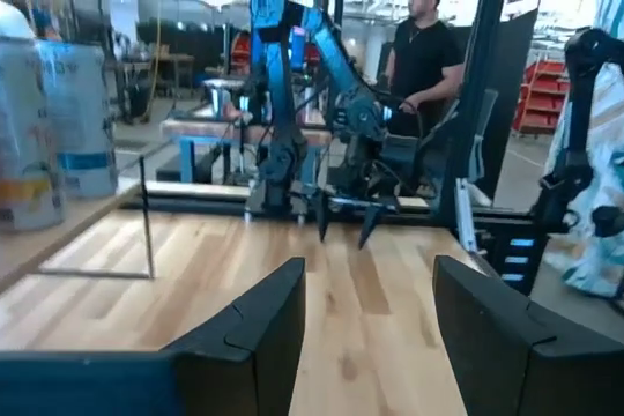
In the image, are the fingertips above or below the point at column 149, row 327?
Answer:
The fingertips appear above the point at column 149, row 327 in the image.
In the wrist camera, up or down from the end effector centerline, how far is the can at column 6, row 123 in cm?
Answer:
Around 2.1cm up, I think.
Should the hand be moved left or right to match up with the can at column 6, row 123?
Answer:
Going by the photo, left.
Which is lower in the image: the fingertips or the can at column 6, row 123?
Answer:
The fingertips are lower in the image.
